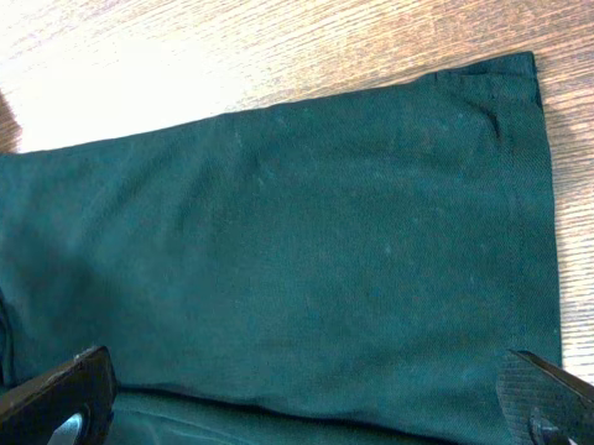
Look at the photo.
1. camera to the point at (x=563, y=299) distance pls
Use cm.
I'd say 17.1cm.
2. Which of the point at (x=493, y=229) and the point at (x=173, y=397) is at the greater distance from the camera?
Probably the point at (x=173, y=397).
3. what is distance of the point at (x=417, y=158) to the camera
Use cm.
19.5cm or so.
4. Could you tell me how far apart the point at (x=69, y=148) and the point at (x=493, y=229) really are? Use cm.
27.7cm
5. Identify the one closer to the camera: the point at (x=69, y=148) or the point at (x=354, y=90).
Looks like the point at (x=354, y=90).
6. From where this photo was taken, how far away is the point at (x=407, y=208)? Use cm.
It's 19.7cm away.
7. The point at (x=563, y=299) from the point at (x=354, y=90), distance? Use cm.
The distance is about 14.0cm.
